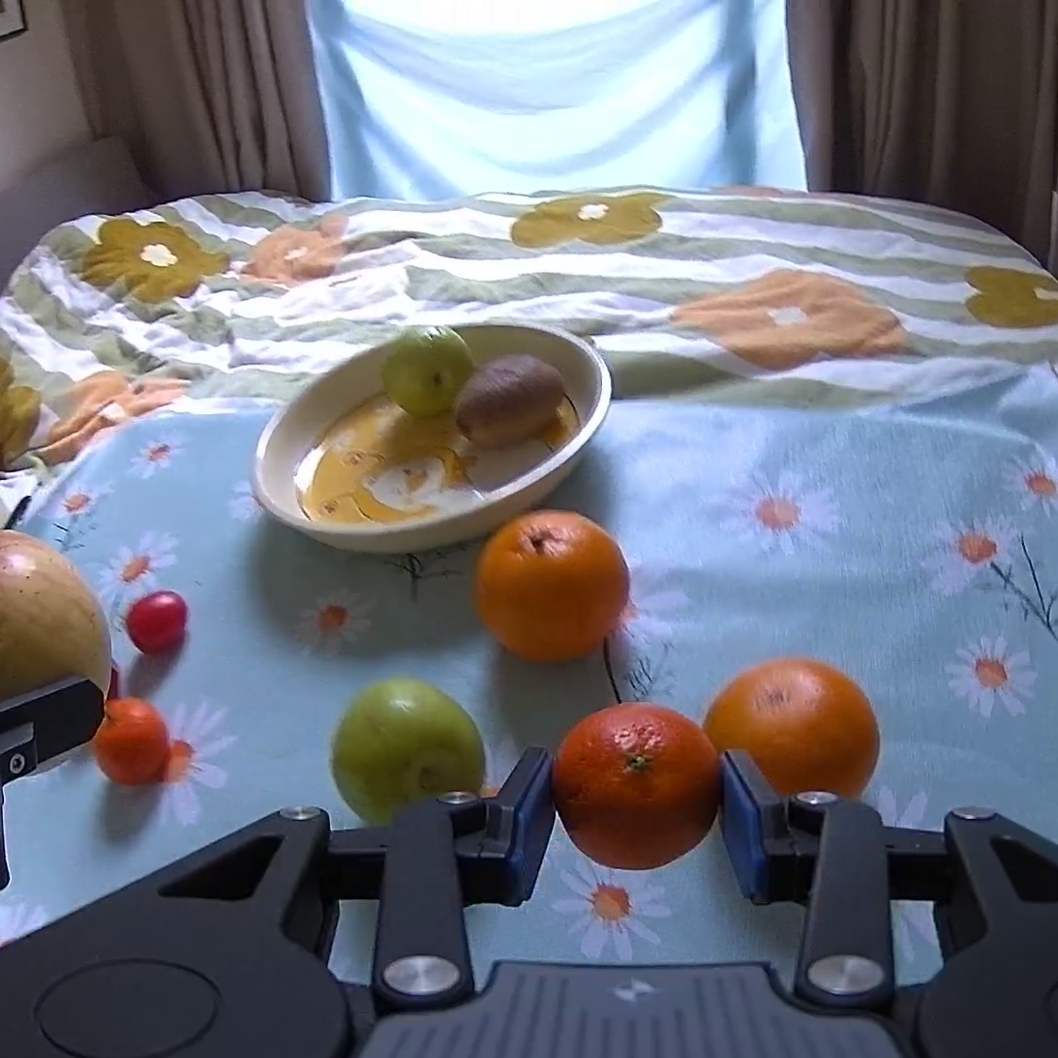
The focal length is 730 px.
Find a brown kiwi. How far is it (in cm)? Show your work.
Position in the image: (512, 395)
Opposite edges: (455, 417), (563, 381)
Apparent size = √((563 - 455)² + (417 - 381)²) = 114 px
True size ≈ 6.1 cm
Distance = focal length · true size / apparent size = 730 · 6.1 / 114 = 39.1 cm
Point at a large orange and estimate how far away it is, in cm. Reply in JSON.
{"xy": [802, 718], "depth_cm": 21.4}
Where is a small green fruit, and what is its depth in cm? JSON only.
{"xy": [405, 744], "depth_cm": 21.8}
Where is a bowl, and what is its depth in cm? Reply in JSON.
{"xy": [388, 482], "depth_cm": 37.2}
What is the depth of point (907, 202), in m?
1.175
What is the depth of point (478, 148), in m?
1.435
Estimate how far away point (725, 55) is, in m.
1.233
